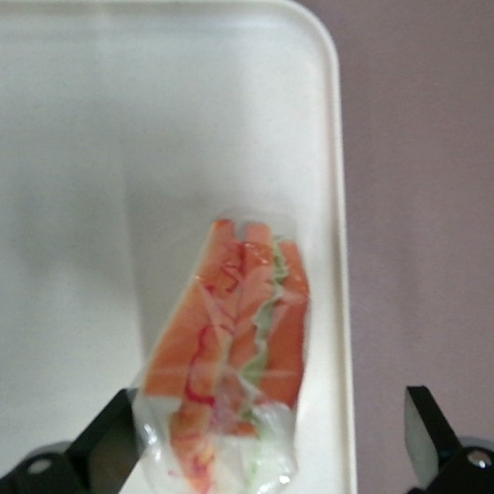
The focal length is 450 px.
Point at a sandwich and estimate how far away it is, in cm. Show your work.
Location: (235, 343)
Edge pixels: (150, 361), (302, 375)
Apparent span = √((302 - 150)² + (375 - 361)²) = 153 px
Physical span ≈ 4.9 cm
Depth = focal length · physical span / apparent span = 450 · 4.9 / 153 = 14.4 cm
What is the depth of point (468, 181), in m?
0.243
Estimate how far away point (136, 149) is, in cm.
21.8
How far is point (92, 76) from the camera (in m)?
0.213
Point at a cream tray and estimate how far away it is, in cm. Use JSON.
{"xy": [71, 135], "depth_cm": 21.3}
